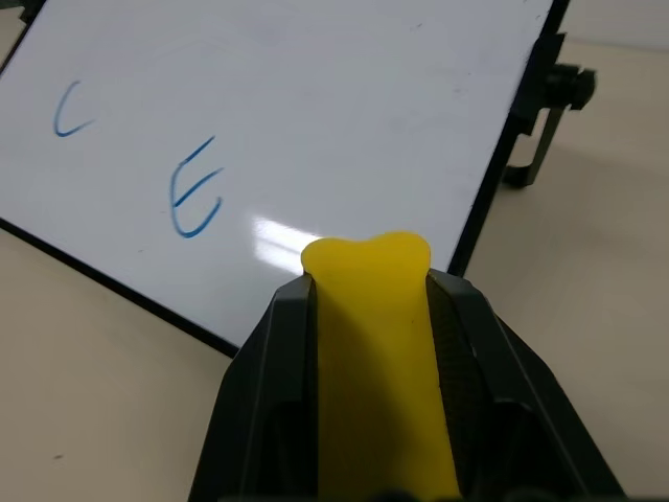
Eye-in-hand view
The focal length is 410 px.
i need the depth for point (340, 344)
Approx. 9.3 cm
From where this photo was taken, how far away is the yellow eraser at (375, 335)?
Approx. 9.3 cm
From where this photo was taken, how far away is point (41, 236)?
Approx. 19.4 cm
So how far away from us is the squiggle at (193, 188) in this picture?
Approx. 17.3 cm
